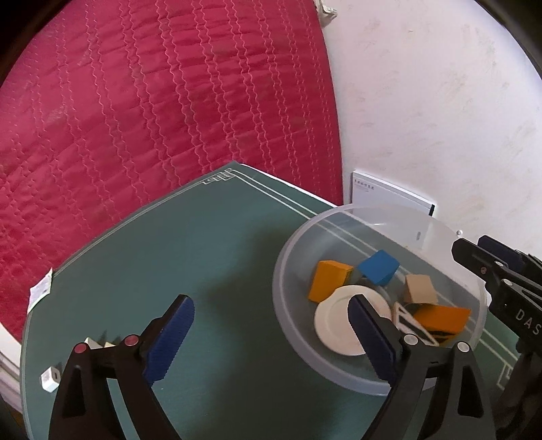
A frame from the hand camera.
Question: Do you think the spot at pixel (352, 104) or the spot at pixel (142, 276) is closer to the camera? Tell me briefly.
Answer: The spot at pixel (142, 276) is nearer.

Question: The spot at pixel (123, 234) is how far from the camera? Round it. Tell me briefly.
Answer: About 0.39m from the camera.

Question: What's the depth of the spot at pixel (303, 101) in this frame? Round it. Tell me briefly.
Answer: Maybe 0.62m.

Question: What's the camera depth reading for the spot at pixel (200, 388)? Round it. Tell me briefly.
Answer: Roughly 0.15m.

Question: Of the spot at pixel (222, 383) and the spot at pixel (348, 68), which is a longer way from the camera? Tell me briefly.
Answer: The spot at pixel (348, 68) is more distant.

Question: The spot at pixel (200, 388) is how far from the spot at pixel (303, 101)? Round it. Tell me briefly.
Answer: It's about 0.80m.

